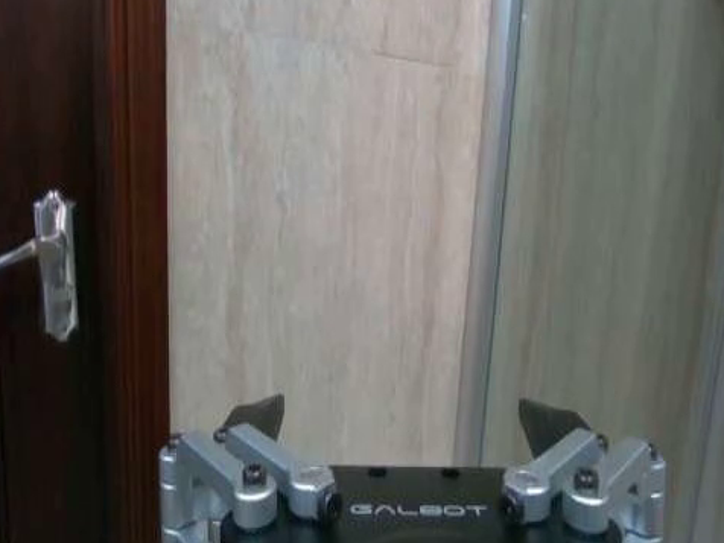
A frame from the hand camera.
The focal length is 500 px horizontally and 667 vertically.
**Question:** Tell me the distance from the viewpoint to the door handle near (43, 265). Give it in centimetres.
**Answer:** around 64 cm

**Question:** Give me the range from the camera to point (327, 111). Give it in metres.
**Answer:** around 0.69 m

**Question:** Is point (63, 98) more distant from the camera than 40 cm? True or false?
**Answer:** true

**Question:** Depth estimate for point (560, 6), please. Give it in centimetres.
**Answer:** around 72 cm

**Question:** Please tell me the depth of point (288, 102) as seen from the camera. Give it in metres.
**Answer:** around 0.67 m

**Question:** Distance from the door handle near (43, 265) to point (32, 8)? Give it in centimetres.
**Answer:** around 23 cm

